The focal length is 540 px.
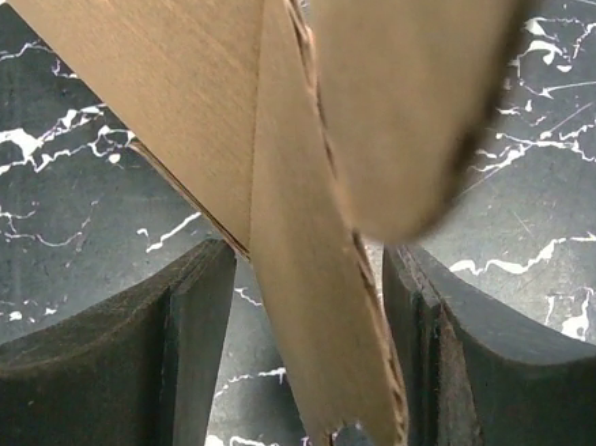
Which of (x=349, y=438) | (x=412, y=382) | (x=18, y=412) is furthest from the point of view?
(x=349, y=438)

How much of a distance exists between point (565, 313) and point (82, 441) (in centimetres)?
19.7

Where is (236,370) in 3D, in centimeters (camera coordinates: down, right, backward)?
(5.7, -2.3, -21.2)

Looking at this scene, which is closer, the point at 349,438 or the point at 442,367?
the point at 442,367

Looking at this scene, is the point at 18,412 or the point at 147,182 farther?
the point at 147,182

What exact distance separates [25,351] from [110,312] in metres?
0.021

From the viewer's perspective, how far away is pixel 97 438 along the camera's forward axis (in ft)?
0.227

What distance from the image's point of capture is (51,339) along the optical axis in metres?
0.081

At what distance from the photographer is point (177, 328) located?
0.103 metres

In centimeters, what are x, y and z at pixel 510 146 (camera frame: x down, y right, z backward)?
(-3.3, 9.3, -22.6)

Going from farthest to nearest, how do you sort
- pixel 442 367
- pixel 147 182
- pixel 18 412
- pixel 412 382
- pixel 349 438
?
pixel 147 182
pixel 349 438
pixel 412 382
pixel 442 367
pixel 18 412

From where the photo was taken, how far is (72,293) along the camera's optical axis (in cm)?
22.1

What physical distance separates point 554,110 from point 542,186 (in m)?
0.037

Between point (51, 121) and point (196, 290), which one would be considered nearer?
point (196, 290)

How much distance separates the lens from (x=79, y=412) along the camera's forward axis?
0.211 feet

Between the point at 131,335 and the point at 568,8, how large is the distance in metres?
0.249

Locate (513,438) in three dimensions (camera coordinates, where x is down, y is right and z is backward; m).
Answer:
(0.024, 0.024, -0.059)

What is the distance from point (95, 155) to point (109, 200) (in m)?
0.021

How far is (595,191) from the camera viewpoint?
0.221 metres

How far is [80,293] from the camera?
0.220 meters

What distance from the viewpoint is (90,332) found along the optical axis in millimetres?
84

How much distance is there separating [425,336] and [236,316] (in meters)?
0.126

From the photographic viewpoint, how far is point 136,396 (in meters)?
0.083
